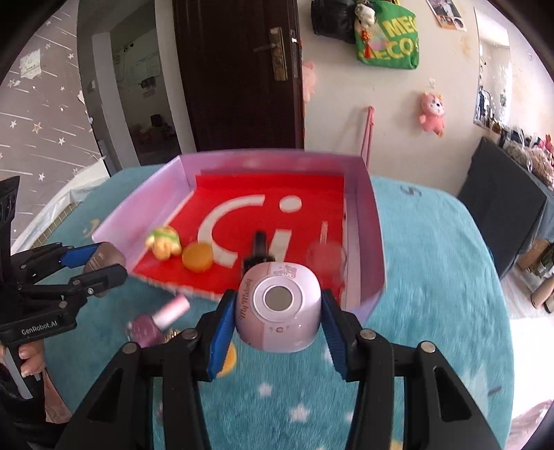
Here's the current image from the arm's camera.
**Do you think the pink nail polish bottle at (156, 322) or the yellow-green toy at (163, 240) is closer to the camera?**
Closer: the pink nail polish bottle

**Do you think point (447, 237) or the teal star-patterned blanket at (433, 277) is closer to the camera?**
Closer: the teal star-patterned blanket at (433, 277)

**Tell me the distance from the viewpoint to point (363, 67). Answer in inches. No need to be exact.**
The camera is 29 in from point (363, 67).

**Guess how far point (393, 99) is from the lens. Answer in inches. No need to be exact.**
Roughly 32 in.

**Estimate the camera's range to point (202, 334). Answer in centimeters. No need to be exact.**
Around 8 cm.

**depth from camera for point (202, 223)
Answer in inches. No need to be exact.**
Maybe 11 in.

